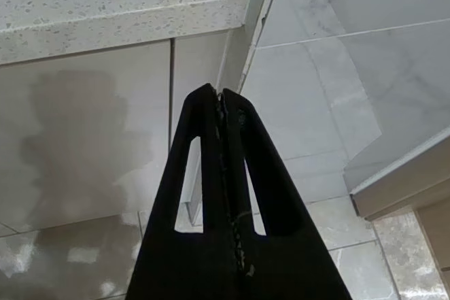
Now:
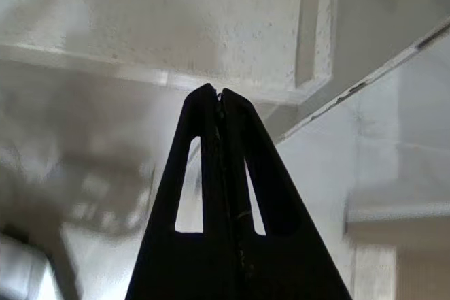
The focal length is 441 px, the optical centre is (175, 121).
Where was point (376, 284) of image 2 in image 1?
[410, 256]
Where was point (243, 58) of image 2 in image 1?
out of view
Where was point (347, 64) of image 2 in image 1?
out of view
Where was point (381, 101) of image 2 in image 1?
out of view
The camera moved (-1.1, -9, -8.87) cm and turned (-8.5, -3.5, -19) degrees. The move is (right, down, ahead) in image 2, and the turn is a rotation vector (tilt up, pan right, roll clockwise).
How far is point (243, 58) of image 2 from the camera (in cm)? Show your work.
Same point in image 1: out of view, so can't triangulate
Depth by eye: about 40.3 cm
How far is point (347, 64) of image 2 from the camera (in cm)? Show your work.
Same point in image 1: out of view, so can't triangulate
Depth by eye: about 34.1 cm
